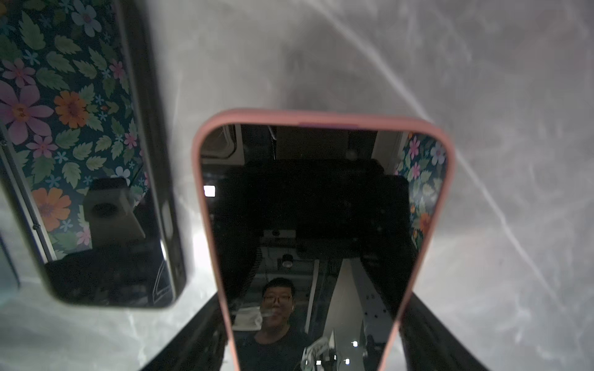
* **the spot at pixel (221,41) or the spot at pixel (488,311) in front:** spot at pixel (221,41)
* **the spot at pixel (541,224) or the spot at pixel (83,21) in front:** spot at pixel (83,21)
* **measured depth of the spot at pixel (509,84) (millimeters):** 94
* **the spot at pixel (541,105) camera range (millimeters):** 96
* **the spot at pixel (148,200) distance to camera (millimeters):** 99
